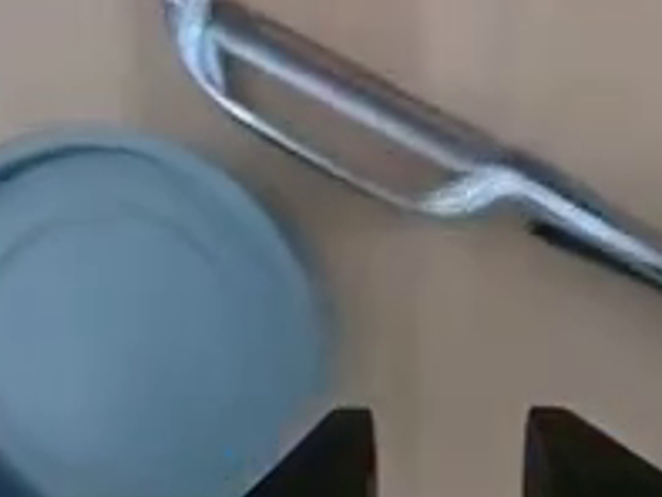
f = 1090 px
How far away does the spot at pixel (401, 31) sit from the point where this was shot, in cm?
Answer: 17.8 cm
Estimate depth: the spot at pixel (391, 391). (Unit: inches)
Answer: 7.1 in
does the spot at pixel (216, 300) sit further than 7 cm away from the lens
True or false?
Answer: true
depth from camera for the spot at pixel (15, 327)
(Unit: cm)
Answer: 15.9 cm
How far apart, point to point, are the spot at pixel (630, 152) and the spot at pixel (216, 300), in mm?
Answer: 71 mm
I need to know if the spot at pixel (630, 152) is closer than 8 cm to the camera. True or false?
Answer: false
